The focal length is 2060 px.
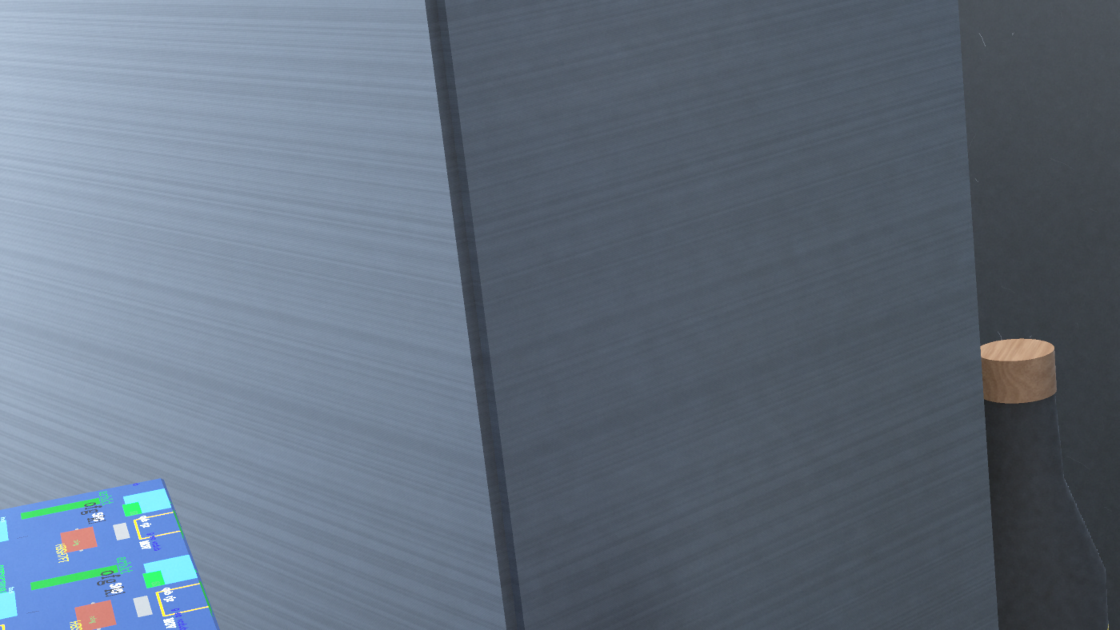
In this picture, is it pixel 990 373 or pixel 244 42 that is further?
pixel 990 373

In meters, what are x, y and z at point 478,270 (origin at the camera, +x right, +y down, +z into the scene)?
(-0.020, -0.011, 0.516)

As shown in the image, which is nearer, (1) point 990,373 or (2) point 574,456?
(2) point 574,456

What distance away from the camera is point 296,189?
0.567m

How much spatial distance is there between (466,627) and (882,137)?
0.188 meters

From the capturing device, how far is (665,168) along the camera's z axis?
55.1 centimetres

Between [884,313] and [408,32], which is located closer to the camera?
[408,32]

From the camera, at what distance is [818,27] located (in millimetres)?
581

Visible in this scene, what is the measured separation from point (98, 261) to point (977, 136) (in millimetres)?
655

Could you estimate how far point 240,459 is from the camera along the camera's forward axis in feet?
2.075

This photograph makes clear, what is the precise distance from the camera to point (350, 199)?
1.794 ft

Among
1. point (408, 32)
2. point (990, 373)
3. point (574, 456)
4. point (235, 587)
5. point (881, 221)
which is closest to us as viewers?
point (408, 32)

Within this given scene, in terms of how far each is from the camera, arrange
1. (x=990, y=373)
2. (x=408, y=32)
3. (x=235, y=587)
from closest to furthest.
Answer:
(x=408, y=32), (x=235, y=587), (x=990, y=373)

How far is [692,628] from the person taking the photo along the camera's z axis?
0.579 m

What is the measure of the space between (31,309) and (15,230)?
0.094 ft

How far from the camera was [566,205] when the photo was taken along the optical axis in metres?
0.531

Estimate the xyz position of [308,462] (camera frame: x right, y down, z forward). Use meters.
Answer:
(-0.073, 0.043, 0.600)

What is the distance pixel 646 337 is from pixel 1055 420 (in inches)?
11.89

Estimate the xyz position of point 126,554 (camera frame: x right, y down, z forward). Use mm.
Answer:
(-105, 58, 501)

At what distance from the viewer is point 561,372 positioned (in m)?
0.537

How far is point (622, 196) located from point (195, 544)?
0.214 meters

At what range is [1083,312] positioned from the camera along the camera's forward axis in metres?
1.167

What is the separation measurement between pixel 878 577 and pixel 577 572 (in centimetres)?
12.1
